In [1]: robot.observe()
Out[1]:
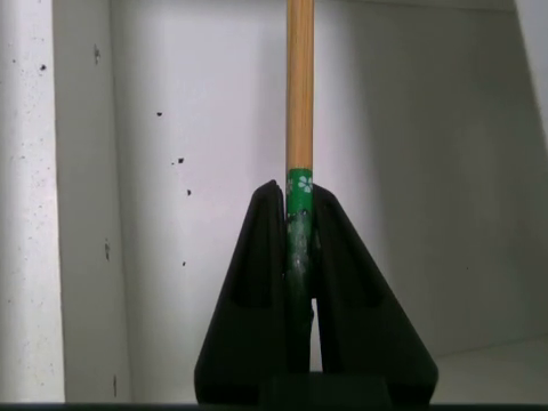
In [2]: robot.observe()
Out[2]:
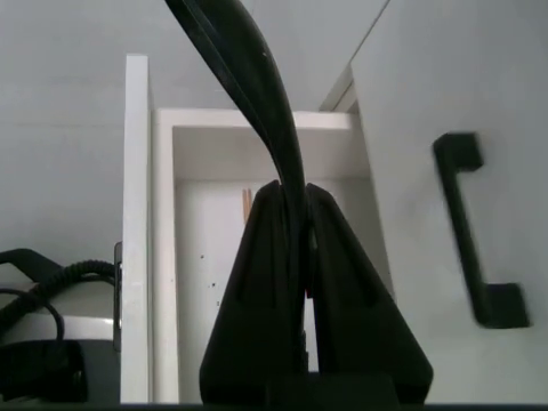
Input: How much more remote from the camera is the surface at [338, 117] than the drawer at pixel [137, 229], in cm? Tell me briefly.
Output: by 10.6cm
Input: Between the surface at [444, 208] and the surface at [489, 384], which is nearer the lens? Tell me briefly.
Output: Looks like the surface at [489, 384].
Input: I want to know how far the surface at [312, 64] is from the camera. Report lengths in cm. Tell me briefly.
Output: Its depth is about 48.3cm.
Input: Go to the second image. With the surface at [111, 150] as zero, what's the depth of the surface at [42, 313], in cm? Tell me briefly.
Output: I'd say -31.1cm.
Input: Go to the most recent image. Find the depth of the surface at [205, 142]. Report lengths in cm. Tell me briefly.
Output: 36.9cm, roughly.
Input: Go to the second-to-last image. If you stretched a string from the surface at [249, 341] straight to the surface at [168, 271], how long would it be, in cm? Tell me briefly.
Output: Around 17.2cm, point to point.
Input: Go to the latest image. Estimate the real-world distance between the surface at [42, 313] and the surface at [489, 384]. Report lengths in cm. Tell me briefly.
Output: Best guess: 52.5cm.
